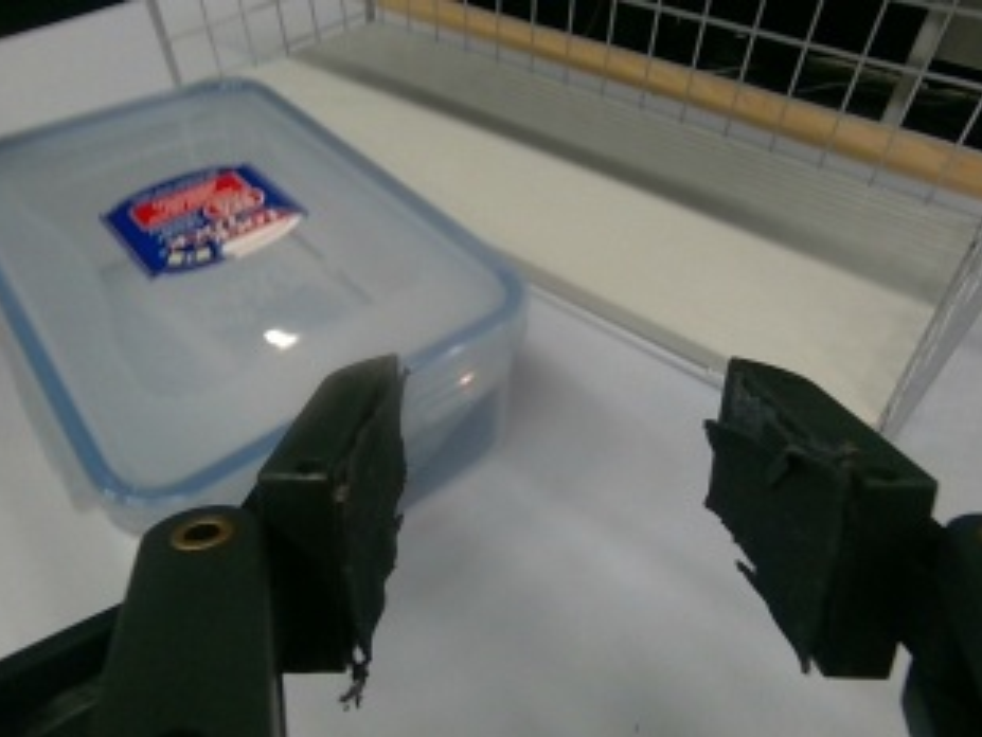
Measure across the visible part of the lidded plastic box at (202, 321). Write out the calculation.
Actual size ≈ 13.2 cm
Edges: (15, 373), (484, 245)
Size in the image = √((484 − 15)² + (373 − 245)²) = 486 px
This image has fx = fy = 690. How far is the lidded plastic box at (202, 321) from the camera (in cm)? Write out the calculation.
Distance = focal length × actual size / size in the image = 690 × 13.2 / 486 = 18.7 cm
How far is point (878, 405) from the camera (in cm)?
24.5
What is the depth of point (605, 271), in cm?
29.3
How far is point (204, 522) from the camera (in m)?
0.071
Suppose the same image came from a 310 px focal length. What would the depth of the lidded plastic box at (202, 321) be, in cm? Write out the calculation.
Distance = focal length × actual size / size in the image = 310 × 13.2 / 486 = 8.4 cm
